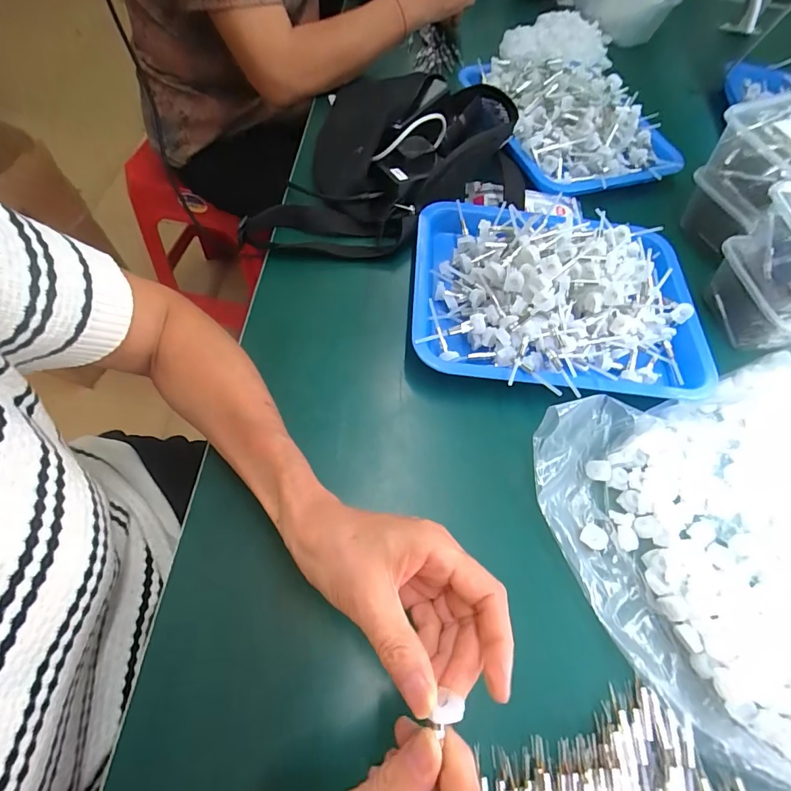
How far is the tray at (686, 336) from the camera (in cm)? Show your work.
Opposite edges: (411, 315), (712, 354)
Actual size ≈ 29.4 cm
Size in pixels = √((712 − 411)² + (354 − 315)²) = 304 px
Focal length ≈ 430 px
Distance from the camera = focal length × actual size / size in pixels = 430 × 29.4 / 304 = 41.6 cm
